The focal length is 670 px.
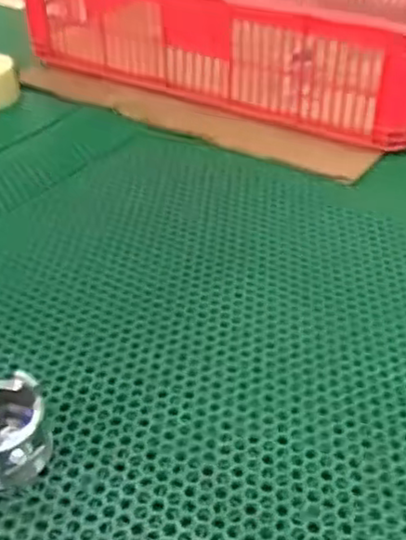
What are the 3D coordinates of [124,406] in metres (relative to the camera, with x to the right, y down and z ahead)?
(-0.059, 0.104, 0.504)

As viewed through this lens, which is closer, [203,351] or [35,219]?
[203,351]

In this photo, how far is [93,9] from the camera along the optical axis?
95.1 centimetres

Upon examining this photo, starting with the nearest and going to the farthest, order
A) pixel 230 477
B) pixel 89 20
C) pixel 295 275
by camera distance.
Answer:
pixel 230 477, pixel 295 275, pixel 89 20

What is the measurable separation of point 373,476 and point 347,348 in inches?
5.12

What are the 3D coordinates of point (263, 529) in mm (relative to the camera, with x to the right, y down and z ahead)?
(38, 166, 412)

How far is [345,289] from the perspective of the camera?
617 mm

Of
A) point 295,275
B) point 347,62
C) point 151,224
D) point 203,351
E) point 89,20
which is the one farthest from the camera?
point 89,20

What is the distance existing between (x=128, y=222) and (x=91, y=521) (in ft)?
1.188

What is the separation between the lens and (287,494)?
0.433 m

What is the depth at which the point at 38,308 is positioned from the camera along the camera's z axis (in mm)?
605

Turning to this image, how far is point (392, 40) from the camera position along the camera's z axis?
0.732 meters

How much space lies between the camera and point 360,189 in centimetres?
76.0

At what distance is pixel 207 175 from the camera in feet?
2.605

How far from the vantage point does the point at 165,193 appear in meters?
0.764

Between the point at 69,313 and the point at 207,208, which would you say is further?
the point at 207,208

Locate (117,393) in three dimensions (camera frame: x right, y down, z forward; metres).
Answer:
(-0.065, 0.096, 0.516)

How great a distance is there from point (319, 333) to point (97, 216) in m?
0.284

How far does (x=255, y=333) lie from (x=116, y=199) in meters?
0.263

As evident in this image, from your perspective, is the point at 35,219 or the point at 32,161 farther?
the point at 32,161

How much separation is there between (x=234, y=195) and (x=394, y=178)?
7.29 inches

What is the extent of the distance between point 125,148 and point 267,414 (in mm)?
452

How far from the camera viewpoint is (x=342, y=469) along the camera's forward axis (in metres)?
0.449
